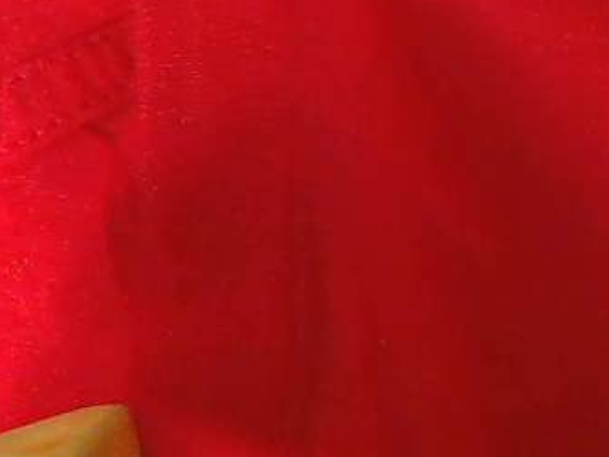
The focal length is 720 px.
| gripper line to the red cloth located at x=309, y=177, vertical (wrist cam) (cm; use signs: + is down) | -2.8 |
| the red cloth offset left or right of the jaws (cm; use signs: + is left) | 0.9 |
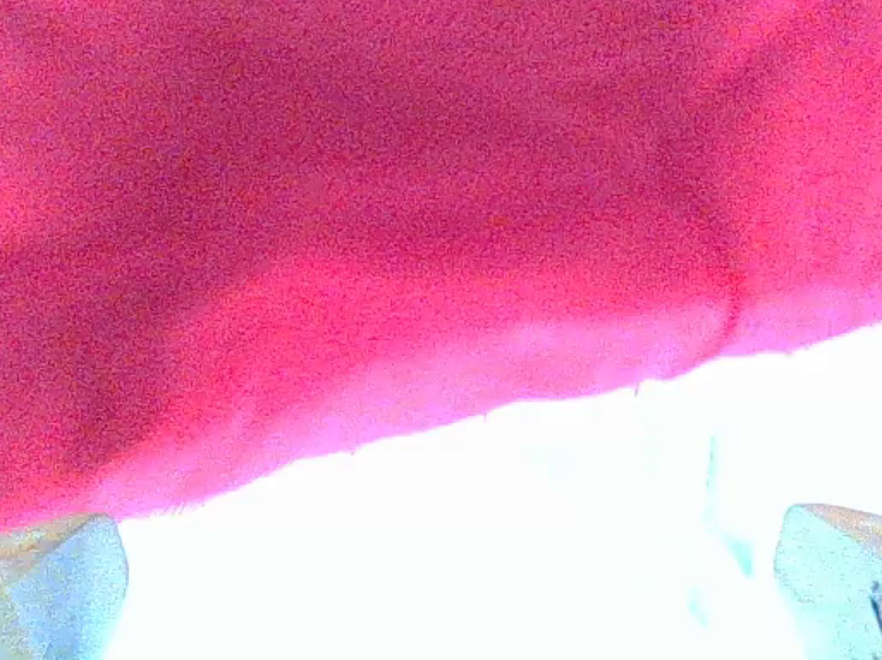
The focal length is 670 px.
| gripper line to the red cloth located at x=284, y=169, vertical (wrist cam) (cm; use signs: + is down) | -3.2 |
| the red cloth offset left or right of the jaws (cm; count left as positive) | 3.6 |
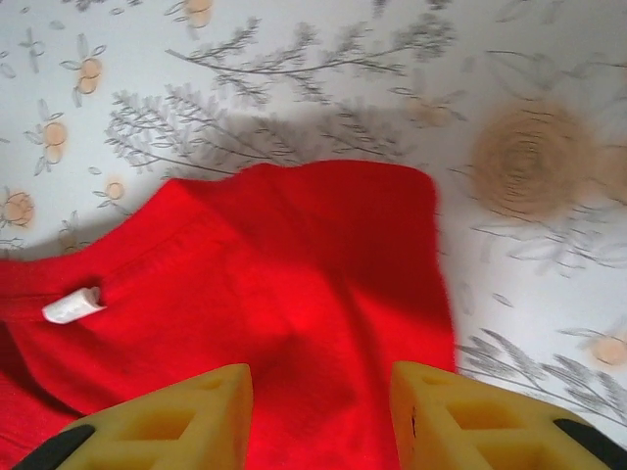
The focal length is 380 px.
| gripper line to the red cloth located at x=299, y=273, vertical (wrist cam) (cm; positive means down) | -0.3 |
| the red cloth offset left or right of the jaws (cm; count left as positive) | 0.7 |
